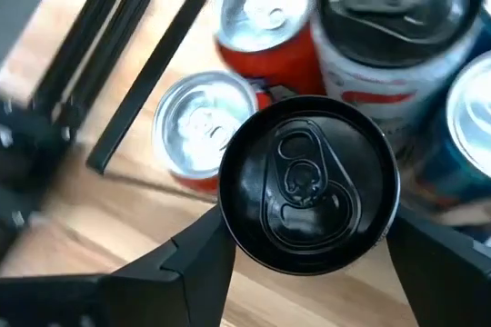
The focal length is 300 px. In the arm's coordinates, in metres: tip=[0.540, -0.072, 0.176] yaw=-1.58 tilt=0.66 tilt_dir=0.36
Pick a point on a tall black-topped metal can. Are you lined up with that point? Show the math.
Tall black-topped metal can: at (306, 184)
Spot straight below the gripper: (318, 212)
Gap right in the image ≈ 0.001 m
Gap up in the image ≈ 0.007 m
Image right, in the arm's axes = (cos(yaw), sin(yaw)) = (cos(-1.58), sin(-1.58)) = (-0.009, -1.000)
Image up, in the arm's axes = (-sin(yaw), cos(yaw)) = (1.000, -0.009)
Move = gap right × image right + gap up × image up = 0.001 × (-0.009, -1.000) + 0.007 × (1.000, -0.009) = (0.007, -0.001) m
Target = tip + move = (0.540, -0.072) + (0.007, -0.001) = (0.547, -0.073) m
Length of the move = √(0.007² + (-0.001)²) = 0.007 m
Lined up (within 0.02 m)? 0.007 < 0.02, so yes
